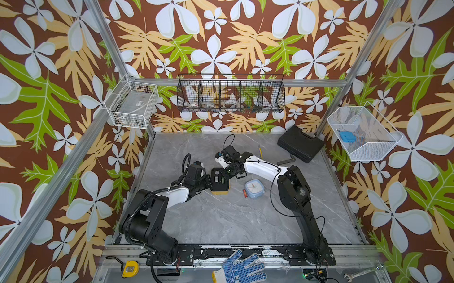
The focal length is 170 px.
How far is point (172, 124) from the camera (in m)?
1.214
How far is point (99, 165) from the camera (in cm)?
74.6
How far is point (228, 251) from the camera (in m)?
0.771
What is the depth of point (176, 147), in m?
1.148
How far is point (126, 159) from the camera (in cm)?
95.6
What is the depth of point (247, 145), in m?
1.167
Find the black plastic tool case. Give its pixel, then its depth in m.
(306, 146), 1.104 m
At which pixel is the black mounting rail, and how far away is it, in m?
(273, 254), 0.768 m
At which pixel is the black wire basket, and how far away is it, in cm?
(201, 92), 98.4 cm
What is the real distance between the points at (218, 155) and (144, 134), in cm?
60.7
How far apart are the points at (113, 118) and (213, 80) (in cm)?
51.9
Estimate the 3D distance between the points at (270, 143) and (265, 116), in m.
0.187
